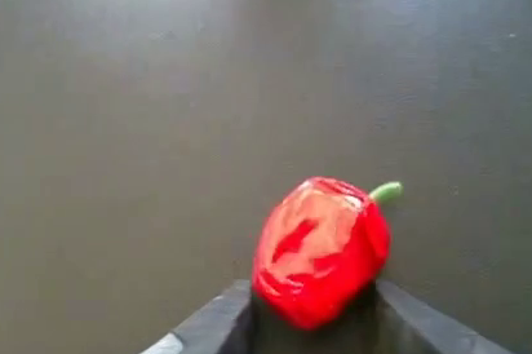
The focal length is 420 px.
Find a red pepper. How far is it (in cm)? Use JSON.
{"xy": [322, 249], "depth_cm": 9.3}
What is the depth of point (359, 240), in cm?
9.5
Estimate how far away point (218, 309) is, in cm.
8.7
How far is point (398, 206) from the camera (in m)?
0.11
